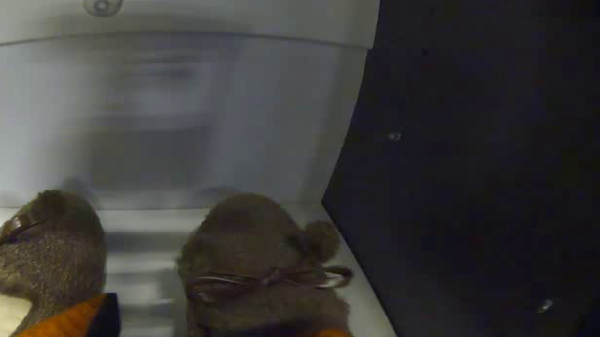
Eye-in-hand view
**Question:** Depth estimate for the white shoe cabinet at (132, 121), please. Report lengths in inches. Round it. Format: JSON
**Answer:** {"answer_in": 7}

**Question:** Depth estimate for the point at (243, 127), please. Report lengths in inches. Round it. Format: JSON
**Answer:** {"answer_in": 9}

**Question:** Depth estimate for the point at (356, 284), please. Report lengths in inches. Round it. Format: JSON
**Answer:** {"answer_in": 9}

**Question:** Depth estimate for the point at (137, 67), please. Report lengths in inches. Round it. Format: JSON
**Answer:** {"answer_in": 6}

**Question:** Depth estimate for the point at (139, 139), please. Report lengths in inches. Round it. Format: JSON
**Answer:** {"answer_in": 8}

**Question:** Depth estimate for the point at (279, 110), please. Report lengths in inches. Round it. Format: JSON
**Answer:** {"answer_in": 9}

